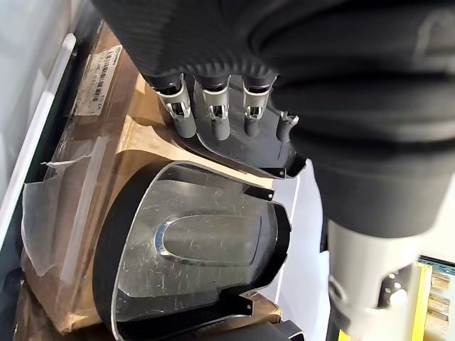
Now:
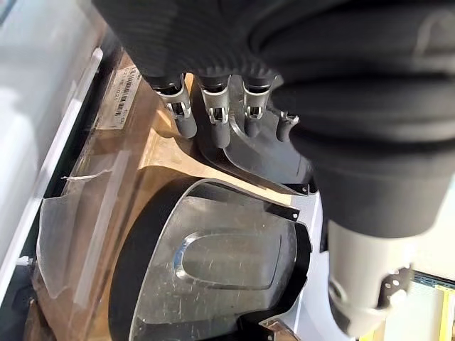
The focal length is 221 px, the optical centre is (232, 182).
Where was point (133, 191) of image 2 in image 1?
[111, 175]
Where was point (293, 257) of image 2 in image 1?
[274, 236]
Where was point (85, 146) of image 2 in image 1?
[64, 132]
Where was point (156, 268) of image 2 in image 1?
[138, 246]
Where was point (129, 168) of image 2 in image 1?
[107, 153]
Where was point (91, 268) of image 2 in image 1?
[75, 248]
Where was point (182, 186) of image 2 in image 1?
[156, 168]
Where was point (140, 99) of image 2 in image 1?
[116, 85]
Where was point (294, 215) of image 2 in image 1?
[269, 195]
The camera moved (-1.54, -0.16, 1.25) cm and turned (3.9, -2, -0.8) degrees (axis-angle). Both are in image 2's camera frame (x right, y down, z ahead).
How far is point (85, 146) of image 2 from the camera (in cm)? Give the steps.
In image 1: (64, 132)
Lens distortion: small
With the camera's turn undone = (64, 132) rotated by (-3.9, 2, 0.8) degrees = (79, 146)
Disparity in x = 79 - 85 = -6 px, too small to triangulate
Depth by eye ≈ 25.2 cm
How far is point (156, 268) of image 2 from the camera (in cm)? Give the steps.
In image 1: (138, 246)
Lens distortion: small
With the camera's turn undone = (138, 246) rotated by (-3.9, 2, 0.8) degrees = (144, 260)
Disparity in x = 144 - 156 = -12 px
Pixels from centre = 144 - 232 = -88 px
Depth = (focal length × move right - pixels from centre × move ahead) / disparity = (221 × (-1.54) - (-88) × 1.25) / (-12) = (-340.34 - (-110)) / (-12) = -230.34 / (-12) = 19.2 cm
